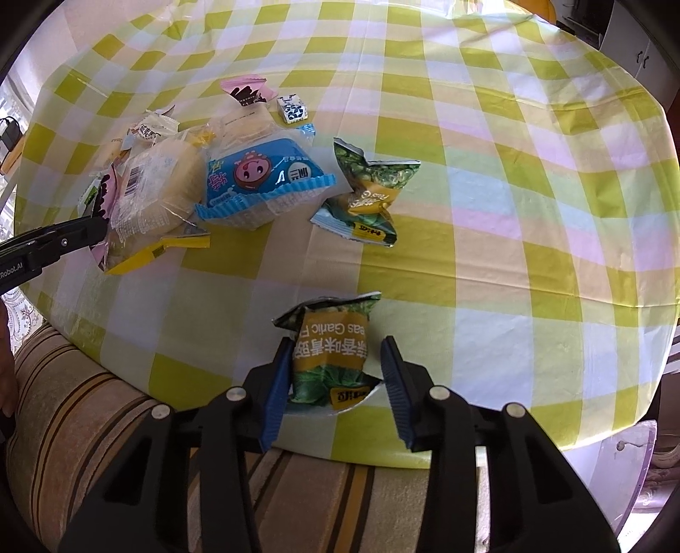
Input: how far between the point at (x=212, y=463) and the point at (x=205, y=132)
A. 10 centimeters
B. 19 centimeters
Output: B
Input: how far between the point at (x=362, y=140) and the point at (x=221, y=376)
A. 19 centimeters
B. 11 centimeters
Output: A
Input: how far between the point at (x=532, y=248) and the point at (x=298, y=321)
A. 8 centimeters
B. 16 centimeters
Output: B
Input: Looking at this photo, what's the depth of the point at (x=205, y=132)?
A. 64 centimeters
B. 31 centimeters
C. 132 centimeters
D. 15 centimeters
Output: D
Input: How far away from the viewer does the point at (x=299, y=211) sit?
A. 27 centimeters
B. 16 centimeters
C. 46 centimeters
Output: B
